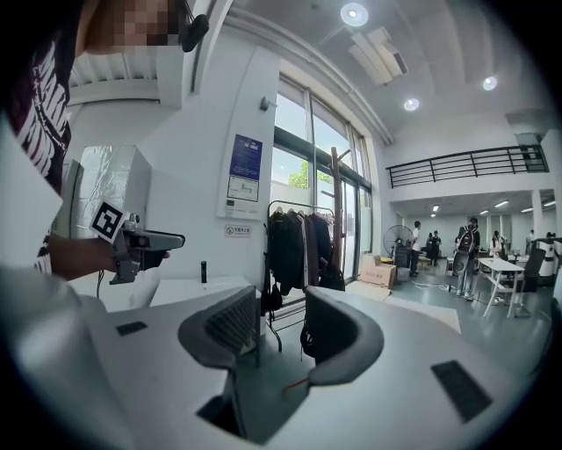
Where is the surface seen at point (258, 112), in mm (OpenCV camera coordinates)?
(-262, -1286, 1270)

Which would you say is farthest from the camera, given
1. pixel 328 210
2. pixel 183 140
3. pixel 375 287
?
pixel 375 287

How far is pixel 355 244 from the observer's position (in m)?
2.968

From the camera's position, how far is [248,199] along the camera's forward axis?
1214mm

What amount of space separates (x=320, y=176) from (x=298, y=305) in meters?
2.262

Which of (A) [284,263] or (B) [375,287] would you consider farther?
(B) [375,287]

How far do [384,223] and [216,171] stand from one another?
14.225ft

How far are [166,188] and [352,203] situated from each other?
3.432 meters

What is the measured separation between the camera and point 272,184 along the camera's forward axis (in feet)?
5.809

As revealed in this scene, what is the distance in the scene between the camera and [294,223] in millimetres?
1251

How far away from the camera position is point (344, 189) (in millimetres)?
2811

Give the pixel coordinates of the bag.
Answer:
(306, 340)

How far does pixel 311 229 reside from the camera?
1.319 meters

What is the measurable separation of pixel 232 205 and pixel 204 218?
0.268 meters

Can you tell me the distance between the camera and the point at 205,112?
97.6cm

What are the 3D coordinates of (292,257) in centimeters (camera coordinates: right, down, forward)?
(10.7, 31.5, 118.1)

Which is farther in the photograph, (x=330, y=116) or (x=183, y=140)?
(x=330, y=116)

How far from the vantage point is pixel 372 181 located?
347.8cm
